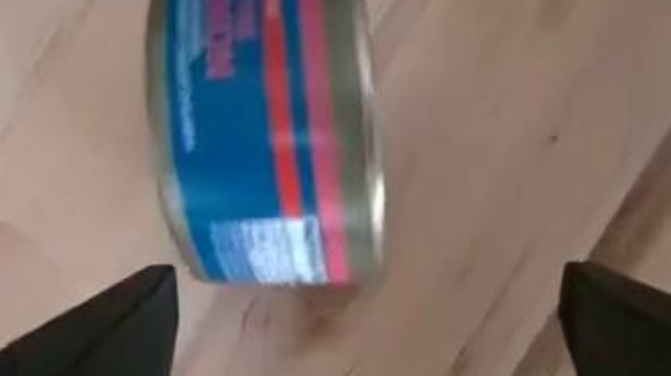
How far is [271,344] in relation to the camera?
20.9cm

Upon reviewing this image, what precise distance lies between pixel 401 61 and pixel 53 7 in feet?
0.360

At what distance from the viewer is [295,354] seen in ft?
0.688

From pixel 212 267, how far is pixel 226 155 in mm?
29

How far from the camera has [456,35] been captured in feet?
0.689

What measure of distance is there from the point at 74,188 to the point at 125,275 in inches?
1.24

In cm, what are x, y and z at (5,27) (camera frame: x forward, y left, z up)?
(19.9, 10.2, 5.0)

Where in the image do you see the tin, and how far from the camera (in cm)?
[263,112], 12.3 cm

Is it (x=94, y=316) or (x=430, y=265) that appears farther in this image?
(x=430, y=265)

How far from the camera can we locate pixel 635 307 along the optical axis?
0.286 ft

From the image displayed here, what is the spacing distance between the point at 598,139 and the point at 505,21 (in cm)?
4.9

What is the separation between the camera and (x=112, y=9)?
20.1cm

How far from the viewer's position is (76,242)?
0.666ft

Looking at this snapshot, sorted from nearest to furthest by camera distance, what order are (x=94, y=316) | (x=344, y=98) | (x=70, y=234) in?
(x=94, y=316) → (x=344, y=98) → (x=70, y=234)

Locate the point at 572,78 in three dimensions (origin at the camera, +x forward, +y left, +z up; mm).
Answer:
(213, -76, 35)

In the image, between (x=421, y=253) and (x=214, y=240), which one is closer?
(x=214, y=240)

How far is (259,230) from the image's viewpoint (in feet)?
0.435

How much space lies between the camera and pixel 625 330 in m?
0.088
